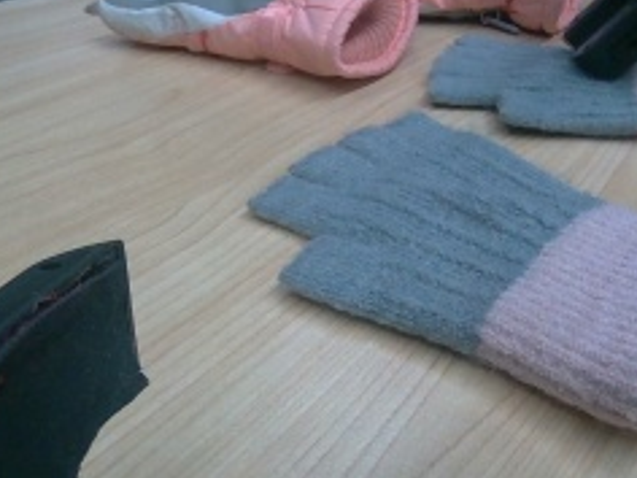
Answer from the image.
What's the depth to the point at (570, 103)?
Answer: 0.262m
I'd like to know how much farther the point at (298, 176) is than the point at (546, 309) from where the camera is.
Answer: 0.077m
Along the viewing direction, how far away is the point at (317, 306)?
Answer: 0.184m
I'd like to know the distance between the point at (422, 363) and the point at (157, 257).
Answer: 0.100m
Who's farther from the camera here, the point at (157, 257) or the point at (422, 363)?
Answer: the point at (157, 257)
